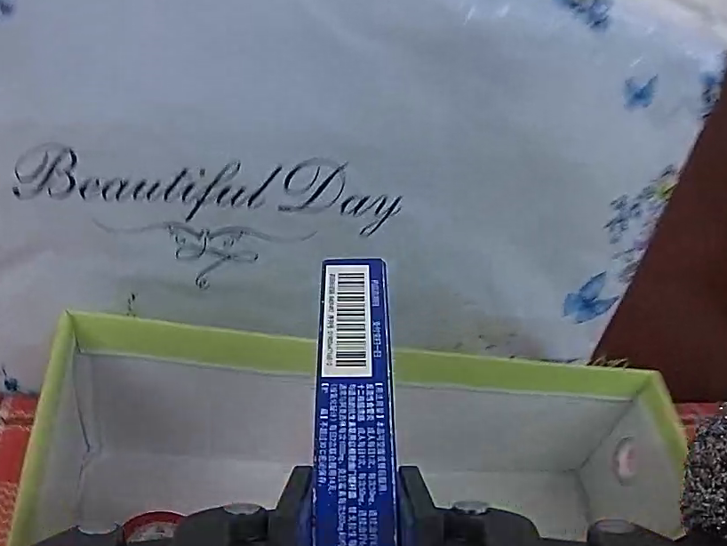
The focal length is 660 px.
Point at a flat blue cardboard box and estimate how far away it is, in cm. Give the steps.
Pixel: (355, 430)
Edge pixels: (312, 461), (397, 461)
Span in pixels = 397 − 312 = 85 px
Real span ≈ 1.7 cm
Distance from the camera = focal length × real span / span in pixels = 660 × 1.7 / 85 = 13.2 cm
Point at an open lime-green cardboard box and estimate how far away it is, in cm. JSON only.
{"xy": [226, 341], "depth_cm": 26.1}
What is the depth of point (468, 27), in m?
0.248
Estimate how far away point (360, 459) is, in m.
0.130
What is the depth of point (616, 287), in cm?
35.9
